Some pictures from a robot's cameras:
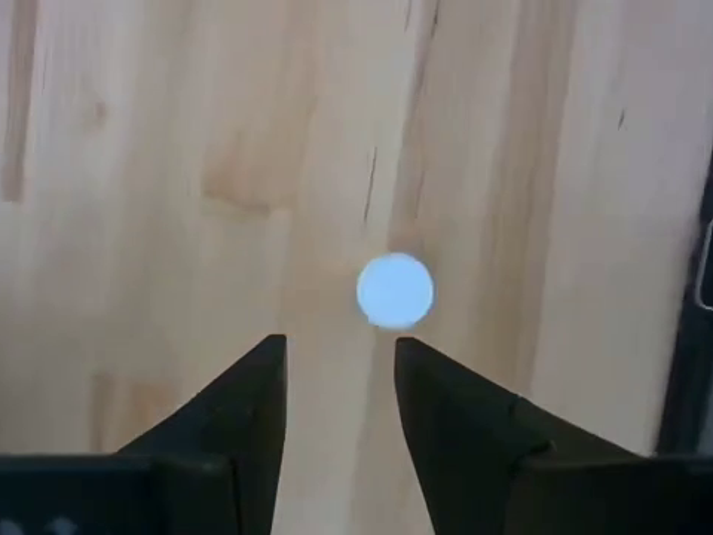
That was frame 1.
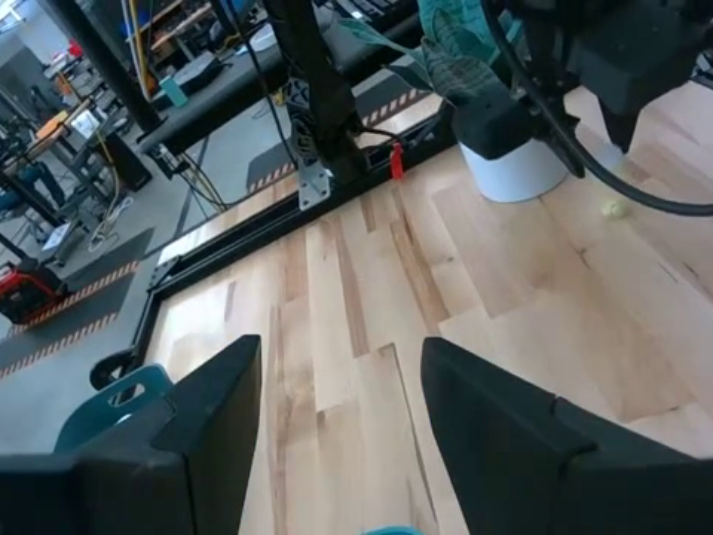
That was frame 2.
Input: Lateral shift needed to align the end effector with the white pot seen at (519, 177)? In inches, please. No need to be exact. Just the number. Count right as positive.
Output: +8
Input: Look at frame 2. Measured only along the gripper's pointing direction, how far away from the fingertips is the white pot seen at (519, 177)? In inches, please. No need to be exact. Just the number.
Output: 15
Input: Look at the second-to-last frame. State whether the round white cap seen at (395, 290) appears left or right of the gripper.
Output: right
